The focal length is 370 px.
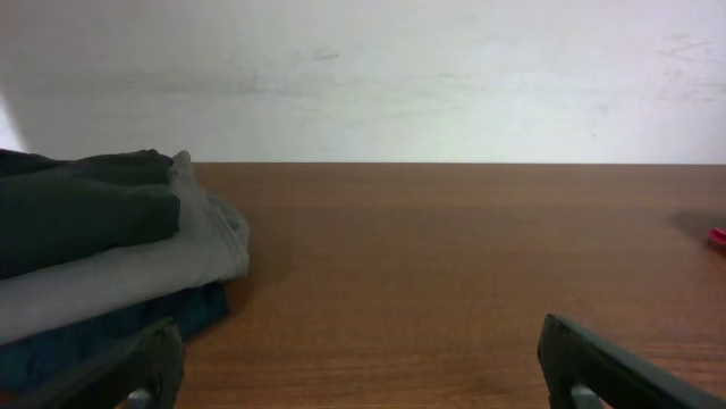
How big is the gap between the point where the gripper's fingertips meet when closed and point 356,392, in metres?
0.200

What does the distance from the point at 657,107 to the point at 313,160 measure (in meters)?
0.572

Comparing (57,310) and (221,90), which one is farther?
(221,90)

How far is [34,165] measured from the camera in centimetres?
35.2

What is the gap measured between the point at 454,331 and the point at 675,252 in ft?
0.999

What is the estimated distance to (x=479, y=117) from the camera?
0.597 meters

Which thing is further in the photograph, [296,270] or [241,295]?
[296,270]

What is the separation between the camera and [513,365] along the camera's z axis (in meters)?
0.288

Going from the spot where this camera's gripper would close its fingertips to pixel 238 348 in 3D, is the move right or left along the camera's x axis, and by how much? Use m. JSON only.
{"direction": "left", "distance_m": 0.101}

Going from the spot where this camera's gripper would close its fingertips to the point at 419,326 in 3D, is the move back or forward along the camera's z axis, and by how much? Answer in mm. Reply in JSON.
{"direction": "forward", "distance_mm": 226}

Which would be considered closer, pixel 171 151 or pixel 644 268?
pixel 644 268

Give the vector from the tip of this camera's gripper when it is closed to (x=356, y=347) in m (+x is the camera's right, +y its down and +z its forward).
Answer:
(-0.005, 0.082, 0.206)

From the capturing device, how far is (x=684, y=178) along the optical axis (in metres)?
0.597

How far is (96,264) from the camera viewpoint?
26.5 cm

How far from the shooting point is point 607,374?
0.229 feet

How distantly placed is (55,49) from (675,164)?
1021mm

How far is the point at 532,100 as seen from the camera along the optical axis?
0.584m

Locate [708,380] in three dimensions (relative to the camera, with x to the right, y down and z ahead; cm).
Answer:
(26.3, 13.3, 28.0)

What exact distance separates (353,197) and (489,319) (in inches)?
10.23

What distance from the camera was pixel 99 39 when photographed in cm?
52.6

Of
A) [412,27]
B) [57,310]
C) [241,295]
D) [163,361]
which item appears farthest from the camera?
[412,27]

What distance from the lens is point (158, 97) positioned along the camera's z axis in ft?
1.864

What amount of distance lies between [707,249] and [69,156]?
92.5 centimetres

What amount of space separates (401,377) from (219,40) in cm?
50.8

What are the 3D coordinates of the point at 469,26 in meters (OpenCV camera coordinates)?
(0.152, -0.258, 0.530)

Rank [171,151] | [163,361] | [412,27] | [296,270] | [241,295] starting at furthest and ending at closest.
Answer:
1. [171,151]
2. [412,27]
3. [296,270]
4. [241,295]
5. [163,361]

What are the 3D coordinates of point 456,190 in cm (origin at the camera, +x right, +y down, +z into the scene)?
(13.7, -2.3, 54.7)
